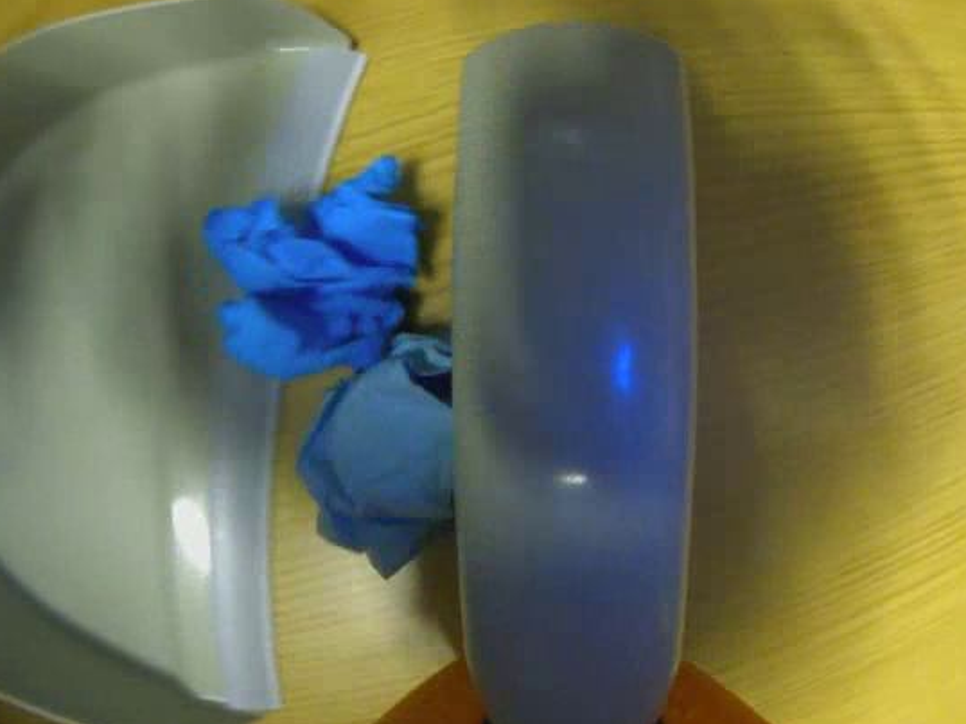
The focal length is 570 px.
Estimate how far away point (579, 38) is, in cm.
6.5
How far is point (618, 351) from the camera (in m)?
0.073
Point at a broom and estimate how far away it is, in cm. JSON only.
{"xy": [571, 362], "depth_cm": 7.2}
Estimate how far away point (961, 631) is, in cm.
14.5
